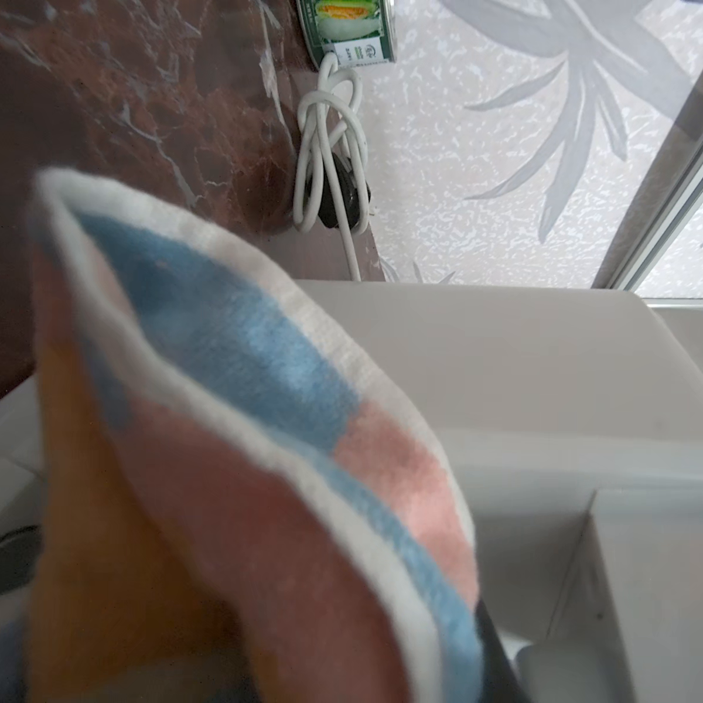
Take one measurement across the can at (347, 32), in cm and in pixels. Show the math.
True span ≈ 6.5 cm
Endpoints: (303, 34), (393, 30)
Span in the image = √((393 − 303)² + (34 − 30)²) = 90 px
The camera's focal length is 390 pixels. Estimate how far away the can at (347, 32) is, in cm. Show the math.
Distance from the camera = focal length × true span / span in the image = 390 × 6.5 / 90 = 28.2 cm
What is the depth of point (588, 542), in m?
0.09
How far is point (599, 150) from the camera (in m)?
0.45
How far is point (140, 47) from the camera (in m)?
0.15
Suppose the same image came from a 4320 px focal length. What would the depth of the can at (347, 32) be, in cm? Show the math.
Distance from the camera = focal length × true span / span in the image = 4320 × 6.5 / 90 = 312.0 cm
